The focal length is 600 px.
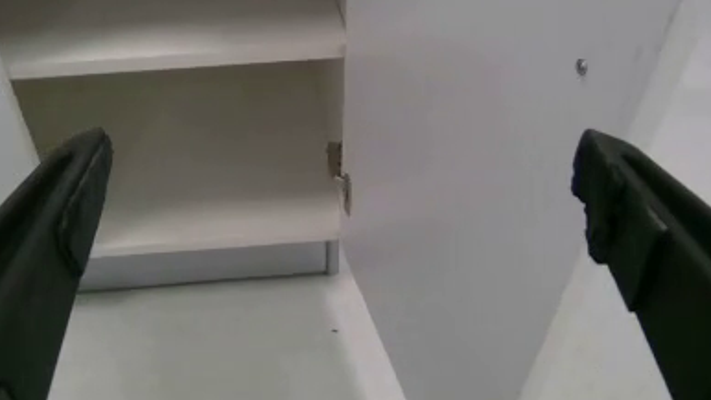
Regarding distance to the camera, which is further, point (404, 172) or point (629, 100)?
point (404, 172)

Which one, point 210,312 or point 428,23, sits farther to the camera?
point 210,312

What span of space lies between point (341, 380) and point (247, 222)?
0.787 feet

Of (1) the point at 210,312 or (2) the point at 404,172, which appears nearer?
(2) the point at 404,172

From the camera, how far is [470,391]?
1.506 feet

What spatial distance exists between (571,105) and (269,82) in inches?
29.93

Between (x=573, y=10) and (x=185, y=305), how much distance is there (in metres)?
0.73

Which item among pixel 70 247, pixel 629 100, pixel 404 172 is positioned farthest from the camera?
pixel 404 172

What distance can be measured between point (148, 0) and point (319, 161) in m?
0.33

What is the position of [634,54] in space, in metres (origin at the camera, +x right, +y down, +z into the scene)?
(0.105, -0.055, 0.235)

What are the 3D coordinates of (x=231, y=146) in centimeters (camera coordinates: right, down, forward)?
(-19.0, -8.0, 90.0)

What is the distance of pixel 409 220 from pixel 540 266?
0.690ft

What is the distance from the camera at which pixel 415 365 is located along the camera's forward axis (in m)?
0.59

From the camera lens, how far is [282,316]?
0.86m

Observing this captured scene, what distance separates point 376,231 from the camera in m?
0.65

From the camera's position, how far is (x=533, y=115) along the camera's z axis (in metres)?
0.31

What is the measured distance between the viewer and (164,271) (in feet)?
2.83

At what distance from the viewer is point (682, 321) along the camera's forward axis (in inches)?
3.78

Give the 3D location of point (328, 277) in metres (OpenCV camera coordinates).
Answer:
(-0.043, 0.114, 0.910)

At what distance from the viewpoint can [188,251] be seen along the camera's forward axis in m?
0.80

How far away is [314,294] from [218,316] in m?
0.14

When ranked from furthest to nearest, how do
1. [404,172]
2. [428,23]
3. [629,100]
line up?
[404,172]
[428,23]
[629,100]

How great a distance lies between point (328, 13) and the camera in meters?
0.69
